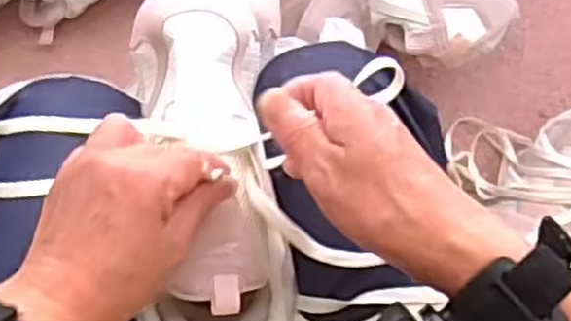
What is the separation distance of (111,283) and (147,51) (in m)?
0.190

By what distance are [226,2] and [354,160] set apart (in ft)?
0.602

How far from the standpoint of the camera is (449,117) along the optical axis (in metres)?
0.889

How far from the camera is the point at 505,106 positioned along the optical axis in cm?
89.7

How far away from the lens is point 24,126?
0.469m

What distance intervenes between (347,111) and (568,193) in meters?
0.467

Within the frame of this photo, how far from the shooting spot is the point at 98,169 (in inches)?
13.58

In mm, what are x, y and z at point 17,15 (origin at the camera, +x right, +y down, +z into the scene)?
(-311, -169, 883)

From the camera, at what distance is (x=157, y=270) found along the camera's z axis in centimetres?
35.0

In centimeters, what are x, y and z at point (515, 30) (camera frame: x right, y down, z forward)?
(25.7, -14.7, 90.9)

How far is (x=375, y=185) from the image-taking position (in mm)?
329

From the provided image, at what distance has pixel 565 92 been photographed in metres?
0.910

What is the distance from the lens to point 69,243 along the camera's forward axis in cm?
33.7

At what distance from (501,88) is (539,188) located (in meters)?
0.162

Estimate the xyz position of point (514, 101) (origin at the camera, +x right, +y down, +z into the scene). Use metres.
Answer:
(0.254, -0.066, 0.899)

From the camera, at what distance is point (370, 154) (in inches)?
13.18

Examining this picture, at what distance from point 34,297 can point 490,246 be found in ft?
0.613

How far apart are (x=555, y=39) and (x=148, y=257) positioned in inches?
27.56
